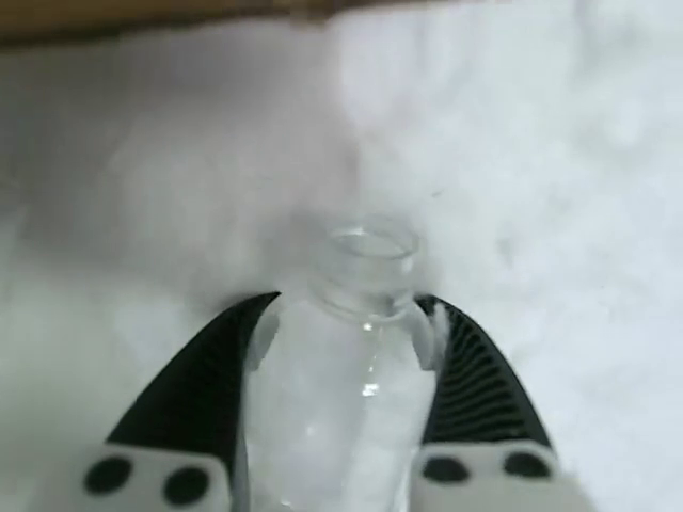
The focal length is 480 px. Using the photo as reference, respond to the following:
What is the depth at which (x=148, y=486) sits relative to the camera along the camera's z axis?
71mm

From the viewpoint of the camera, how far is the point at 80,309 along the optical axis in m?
0.143

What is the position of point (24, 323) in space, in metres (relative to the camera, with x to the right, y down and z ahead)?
(-0.097, 0.020, 0.143)

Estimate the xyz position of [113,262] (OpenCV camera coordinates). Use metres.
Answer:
(-0.068, 0.002, 0.138)

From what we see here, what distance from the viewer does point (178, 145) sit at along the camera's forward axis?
128mm

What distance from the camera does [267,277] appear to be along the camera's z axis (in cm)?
13.8

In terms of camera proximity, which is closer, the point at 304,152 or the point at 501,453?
the point at 501,453

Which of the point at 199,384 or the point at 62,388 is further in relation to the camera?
the point at 62,388

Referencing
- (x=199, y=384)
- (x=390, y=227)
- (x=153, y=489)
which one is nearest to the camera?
(x=153, y=489)

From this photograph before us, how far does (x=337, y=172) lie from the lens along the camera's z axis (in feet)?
0.441

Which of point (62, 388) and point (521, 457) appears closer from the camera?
point (521, 457)

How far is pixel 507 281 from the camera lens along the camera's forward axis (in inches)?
5.88

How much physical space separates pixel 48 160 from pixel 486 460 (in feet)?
0.415

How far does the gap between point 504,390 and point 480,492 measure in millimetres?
30

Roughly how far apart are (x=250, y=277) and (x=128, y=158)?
45mm

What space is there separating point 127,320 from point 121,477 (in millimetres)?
81

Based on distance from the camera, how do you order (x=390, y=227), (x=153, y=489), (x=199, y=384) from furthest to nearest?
1. (x=390, y=227)
2. (x=199, y=384)
3. (x=153, y=489)

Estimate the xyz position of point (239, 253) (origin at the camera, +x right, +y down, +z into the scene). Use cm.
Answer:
(-3.2, -0.1, 13.9)

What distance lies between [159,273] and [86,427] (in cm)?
6.1

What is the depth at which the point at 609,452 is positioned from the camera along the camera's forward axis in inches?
6.84

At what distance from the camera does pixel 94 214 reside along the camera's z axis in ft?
0.438

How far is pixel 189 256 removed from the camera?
0.138m
